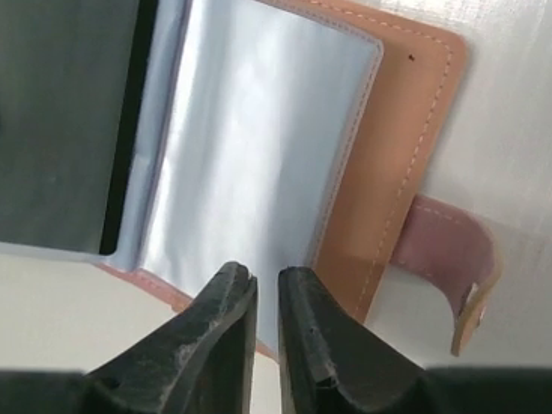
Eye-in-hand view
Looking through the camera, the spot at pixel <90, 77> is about 16.5 cm away.
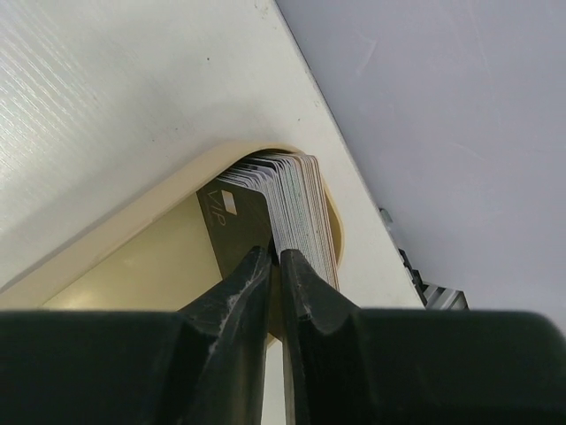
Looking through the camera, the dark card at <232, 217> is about 16.8 cm away.
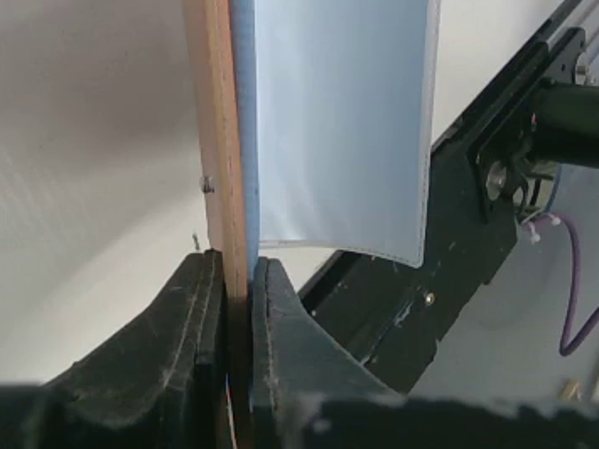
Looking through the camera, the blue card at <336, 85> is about 11.6 cm away.
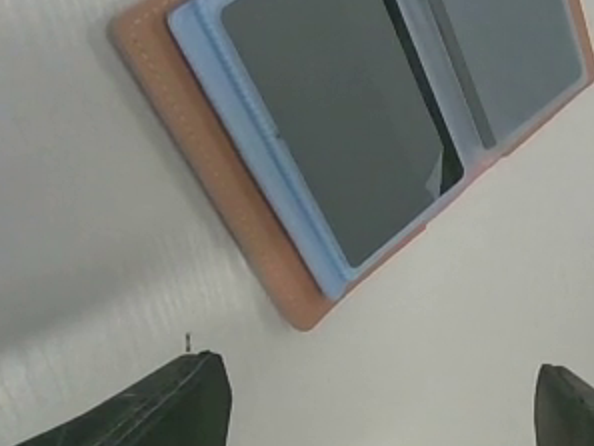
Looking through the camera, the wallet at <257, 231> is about 22.9 cm away.
